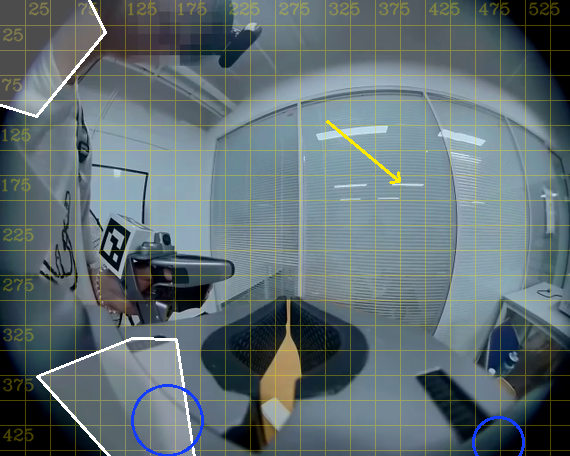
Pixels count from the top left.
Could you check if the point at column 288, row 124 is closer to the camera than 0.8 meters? No
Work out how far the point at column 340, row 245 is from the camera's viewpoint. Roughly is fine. 0.9 meters
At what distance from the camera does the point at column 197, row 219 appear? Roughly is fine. 1.6 meters
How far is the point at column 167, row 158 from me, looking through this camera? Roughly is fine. 1.2 meters
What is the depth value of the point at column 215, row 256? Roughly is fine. 1.5 meters
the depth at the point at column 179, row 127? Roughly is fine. 1.3 meters
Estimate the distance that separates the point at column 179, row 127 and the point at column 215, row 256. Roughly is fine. 1.8 meters
